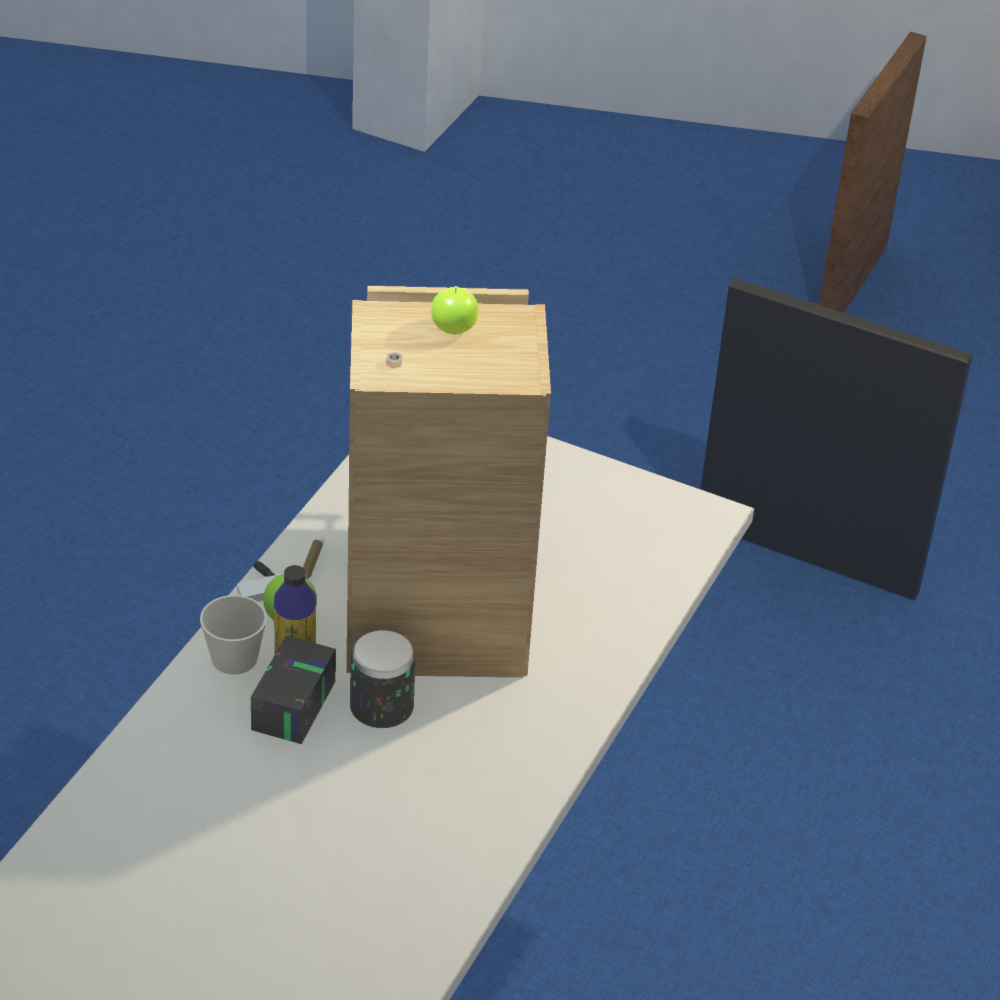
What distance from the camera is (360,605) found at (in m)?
3.339

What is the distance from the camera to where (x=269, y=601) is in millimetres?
3456

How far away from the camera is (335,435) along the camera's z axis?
5.182 metres

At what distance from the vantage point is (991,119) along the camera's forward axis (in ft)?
19.831

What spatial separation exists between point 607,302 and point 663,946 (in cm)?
183.8

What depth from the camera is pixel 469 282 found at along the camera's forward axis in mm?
5615

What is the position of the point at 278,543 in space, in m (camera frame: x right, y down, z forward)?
(-0.327, 0.064, 3.622)

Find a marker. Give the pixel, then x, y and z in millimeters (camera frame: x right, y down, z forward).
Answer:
[313, 555], at (-272, 81, 3583)

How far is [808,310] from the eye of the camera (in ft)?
15.039

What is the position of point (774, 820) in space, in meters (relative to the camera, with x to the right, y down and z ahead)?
(0.495, 0.578, 4.432)

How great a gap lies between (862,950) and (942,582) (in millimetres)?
975

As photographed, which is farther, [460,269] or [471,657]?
[460,269]

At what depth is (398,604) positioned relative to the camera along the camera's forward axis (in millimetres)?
3339

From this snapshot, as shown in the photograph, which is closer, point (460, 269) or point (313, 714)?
point (313, 714)

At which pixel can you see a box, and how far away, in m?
(293, 689), 3.308 m

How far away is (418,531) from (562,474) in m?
0.565

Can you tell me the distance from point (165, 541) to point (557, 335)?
3.545 feet

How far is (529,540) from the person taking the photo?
3268 mm
